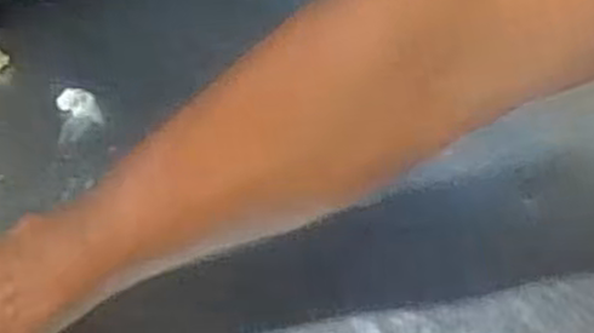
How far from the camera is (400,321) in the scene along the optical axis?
479mm

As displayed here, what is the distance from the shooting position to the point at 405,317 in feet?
1.574

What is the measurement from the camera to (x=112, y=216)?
1.236ft

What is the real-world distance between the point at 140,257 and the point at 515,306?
0.210 meters

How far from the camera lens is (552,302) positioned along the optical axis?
18.79 inches

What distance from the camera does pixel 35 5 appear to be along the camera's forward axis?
2.245 feet

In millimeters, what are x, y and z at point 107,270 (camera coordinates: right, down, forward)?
(-85, 47, 392)

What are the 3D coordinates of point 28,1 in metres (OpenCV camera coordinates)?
(-0.214, -0.131, 0.681)

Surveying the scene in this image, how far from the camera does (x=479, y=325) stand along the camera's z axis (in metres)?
0.473

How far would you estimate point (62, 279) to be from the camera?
1.290 ft

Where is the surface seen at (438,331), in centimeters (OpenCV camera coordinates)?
(7.5, 8.8, 47.3)

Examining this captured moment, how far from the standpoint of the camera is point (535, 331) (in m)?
0.468

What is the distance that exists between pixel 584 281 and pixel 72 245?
276mm

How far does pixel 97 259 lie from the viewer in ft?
1.273
